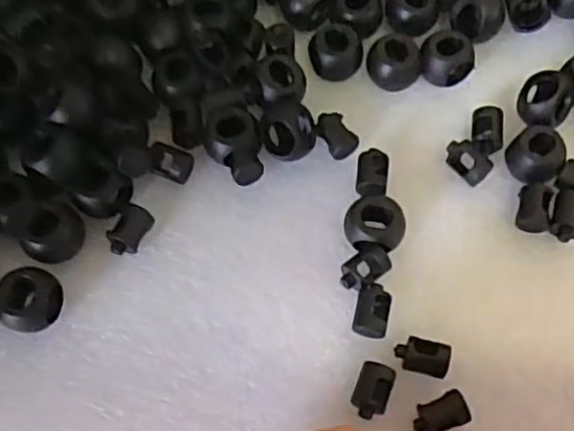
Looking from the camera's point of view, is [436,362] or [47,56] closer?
[436,362]

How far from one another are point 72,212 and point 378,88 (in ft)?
0.342

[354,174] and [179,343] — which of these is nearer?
[179,343]

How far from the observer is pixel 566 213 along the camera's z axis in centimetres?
20.1

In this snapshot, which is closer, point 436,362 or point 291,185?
point 436,362

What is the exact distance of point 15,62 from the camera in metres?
0.211

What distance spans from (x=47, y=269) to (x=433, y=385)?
113 mm

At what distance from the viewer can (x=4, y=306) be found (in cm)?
18.7

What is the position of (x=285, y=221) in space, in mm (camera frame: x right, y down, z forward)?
(0, 2, 208)

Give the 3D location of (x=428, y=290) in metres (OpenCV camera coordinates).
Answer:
(0.041, 0.022, 0.196)

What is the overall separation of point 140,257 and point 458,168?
100 millimetres

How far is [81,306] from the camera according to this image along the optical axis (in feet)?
0.650

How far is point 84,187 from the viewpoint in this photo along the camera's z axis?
0.201 m

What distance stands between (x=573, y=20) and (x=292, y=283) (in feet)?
0.439

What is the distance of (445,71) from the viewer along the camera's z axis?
0.224 metres

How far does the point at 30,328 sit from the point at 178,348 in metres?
0.040

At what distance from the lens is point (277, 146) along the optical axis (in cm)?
21.2

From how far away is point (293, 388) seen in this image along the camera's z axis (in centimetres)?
18.7

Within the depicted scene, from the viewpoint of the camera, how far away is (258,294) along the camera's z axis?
0.198m

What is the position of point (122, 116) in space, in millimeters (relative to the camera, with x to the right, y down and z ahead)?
(-49, -29, 210)

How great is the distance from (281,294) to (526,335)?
0.071m
